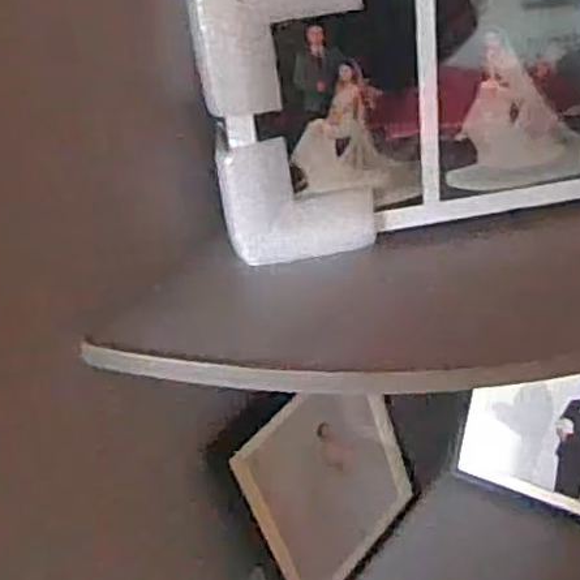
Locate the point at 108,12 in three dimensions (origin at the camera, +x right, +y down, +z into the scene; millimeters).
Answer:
(-108, -166, 498)

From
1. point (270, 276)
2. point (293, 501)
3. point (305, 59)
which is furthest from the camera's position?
point (293, 501)

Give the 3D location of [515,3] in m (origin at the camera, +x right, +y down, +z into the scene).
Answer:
(0.144, -0.183, 0.505)

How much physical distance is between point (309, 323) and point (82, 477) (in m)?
0.204

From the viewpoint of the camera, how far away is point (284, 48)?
49.8 cm

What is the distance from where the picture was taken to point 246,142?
0.524m

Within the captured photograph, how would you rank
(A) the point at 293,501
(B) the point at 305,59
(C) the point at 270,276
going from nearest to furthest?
(B) the point at 305,59 < (C) the point at 270,276 < (A) the point at 293,501

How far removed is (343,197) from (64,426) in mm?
259

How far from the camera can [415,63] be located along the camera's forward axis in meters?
0.515

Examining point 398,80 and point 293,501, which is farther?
point 293,501

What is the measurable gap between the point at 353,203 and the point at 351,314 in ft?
0.340

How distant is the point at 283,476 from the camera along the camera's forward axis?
750 millimetres

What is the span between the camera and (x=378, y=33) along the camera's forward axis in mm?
501

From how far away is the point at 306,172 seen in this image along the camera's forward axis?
539 millimetres

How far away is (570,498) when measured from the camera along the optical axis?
0.854m

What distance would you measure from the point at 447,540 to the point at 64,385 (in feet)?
1.617

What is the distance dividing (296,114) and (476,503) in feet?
1.800

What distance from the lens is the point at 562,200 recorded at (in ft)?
1.886

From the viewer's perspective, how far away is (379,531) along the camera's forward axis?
0.869 m

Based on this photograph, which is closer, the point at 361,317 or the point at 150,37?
the point at 150,37

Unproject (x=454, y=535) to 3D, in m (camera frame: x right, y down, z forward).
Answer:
(0.182, 0.272, 0.886)

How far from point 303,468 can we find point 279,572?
99 millimetres

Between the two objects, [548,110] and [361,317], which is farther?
[361,317]
